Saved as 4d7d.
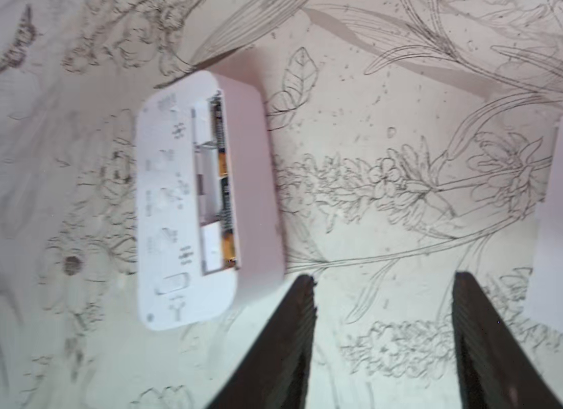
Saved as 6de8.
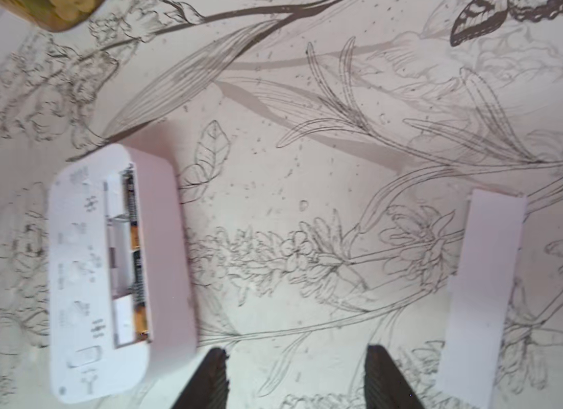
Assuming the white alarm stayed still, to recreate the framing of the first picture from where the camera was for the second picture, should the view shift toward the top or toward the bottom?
toward the bottom

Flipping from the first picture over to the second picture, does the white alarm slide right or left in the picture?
left

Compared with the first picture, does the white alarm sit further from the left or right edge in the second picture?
right

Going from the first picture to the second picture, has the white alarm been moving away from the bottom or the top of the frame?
the top

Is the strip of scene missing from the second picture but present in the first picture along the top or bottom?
bottom

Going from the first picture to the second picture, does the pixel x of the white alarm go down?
yes

